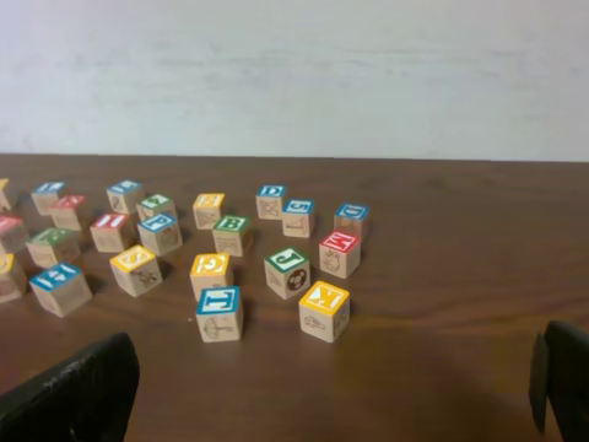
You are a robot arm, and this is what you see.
1. Pushing it toward the image centre, which direction does the wooden block at pixel (x=133, y=264) go: right or left?
Right
2. Someone sharing the camera's viewpoint is told to glance toward the wooden block at pixel (x=133, y=264). With 12 o'clock straight ahead, should they glance nearer 3 o'clock or 9 o'clock?
9 o'clock
